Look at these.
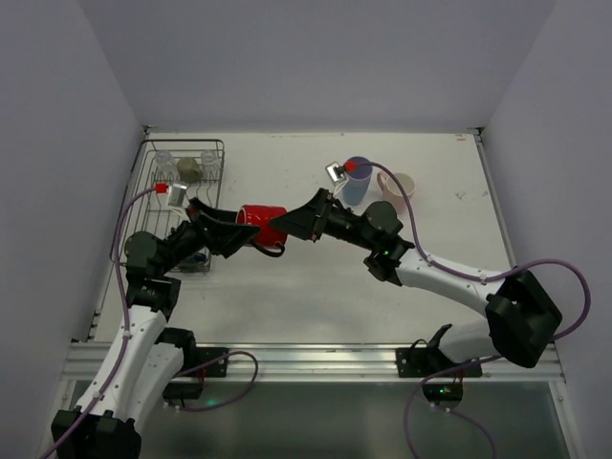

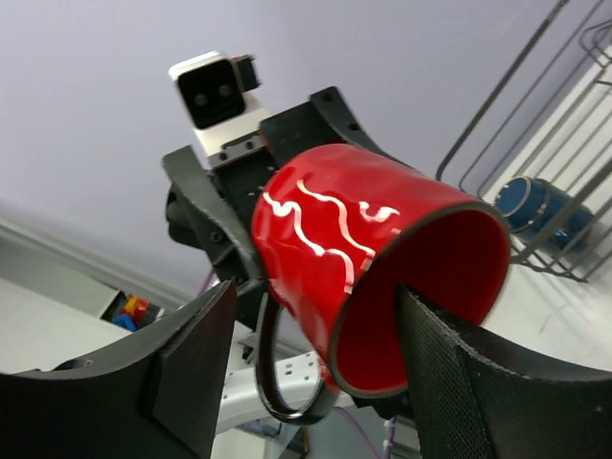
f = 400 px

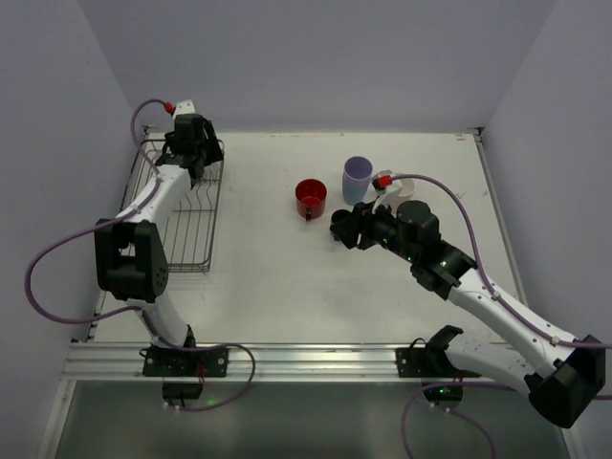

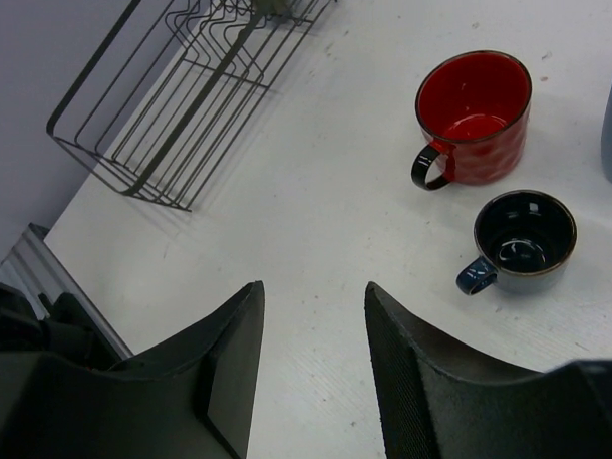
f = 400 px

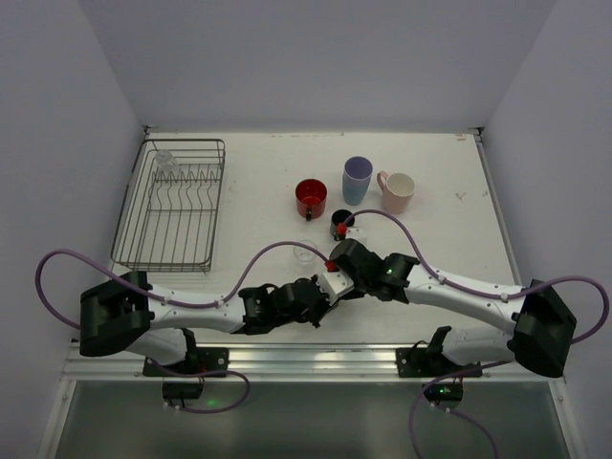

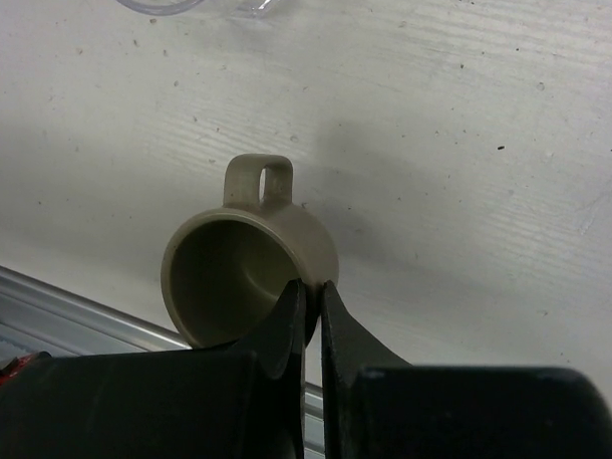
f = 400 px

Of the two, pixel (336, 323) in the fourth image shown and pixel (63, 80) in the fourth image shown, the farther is pixel (63, 80) in the fourth image shown.
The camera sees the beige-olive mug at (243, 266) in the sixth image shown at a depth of 17.6 cm.
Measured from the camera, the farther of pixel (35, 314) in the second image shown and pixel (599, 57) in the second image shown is pixel (35, 314) in the second image shown.
